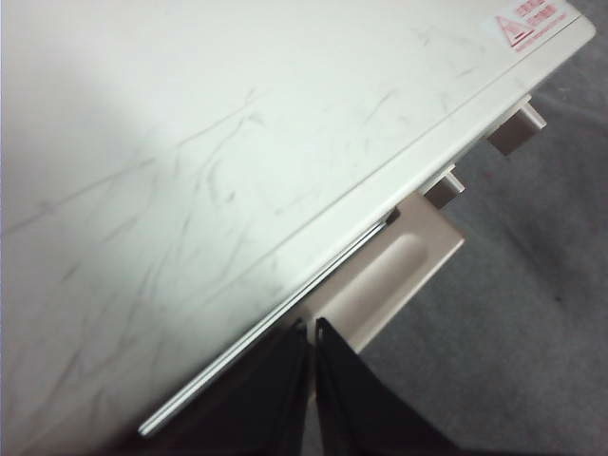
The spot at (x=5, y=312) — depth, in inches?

roughly 3.9 in

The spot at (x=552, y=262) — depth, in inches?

roughly 16.1 in

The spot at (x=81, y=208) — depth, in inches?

roughly 4.4 in

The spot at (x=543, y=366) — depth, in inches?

roughly 14.3 in

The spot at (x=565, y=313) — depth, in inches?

roughly 15.3 in

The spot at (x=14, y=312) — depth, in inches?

roughly 3.9 in

